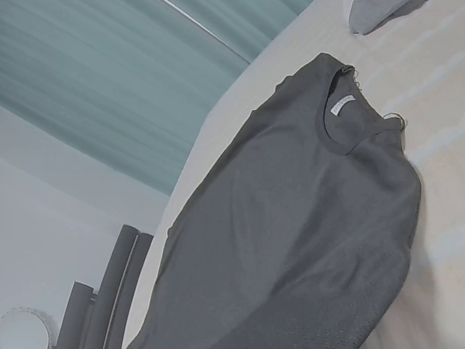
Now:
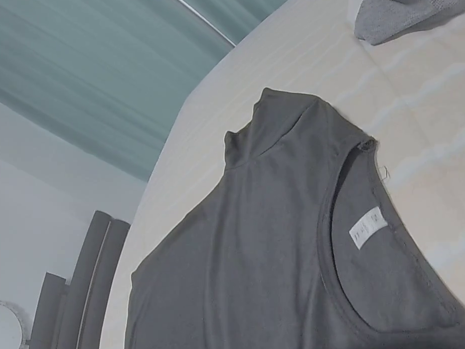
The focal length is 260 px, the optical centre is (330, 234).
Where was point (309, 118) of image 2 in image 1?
[313, 96]
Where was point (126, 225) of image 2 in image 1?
[150, 237]
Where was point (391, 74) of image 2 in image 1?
[377, 51]
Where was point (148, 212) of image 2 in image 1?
[173, 210]
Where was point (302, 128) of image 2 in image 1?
[307, 105]
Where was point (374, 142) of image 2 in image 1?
[363, 99]
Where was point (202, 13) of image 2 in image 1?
[218, 33]
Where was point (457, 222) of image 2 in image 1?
[426, 134]
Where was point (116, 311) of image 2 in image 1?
[141, 300]
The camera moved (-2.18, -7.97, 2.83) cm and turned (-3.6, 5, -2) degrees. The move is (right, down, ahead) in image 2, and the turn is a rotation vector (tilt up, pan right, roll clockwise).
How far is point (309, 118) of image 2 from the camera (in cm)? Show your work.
Match in image 1: (313, 96)
Lens distortion: too large to triangulate
Depth by eye ≈ 30.7 cm
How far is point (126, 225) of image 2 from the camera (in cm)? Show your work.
Match in image 1: (150, 237)
Lens distortion: too large to triangulate
Depth by eye ≈ 194.0 cm
